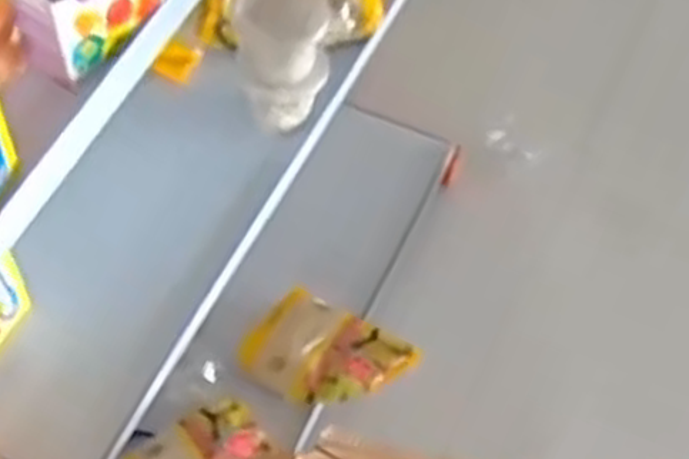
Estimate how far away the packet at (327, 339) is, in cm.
133.1
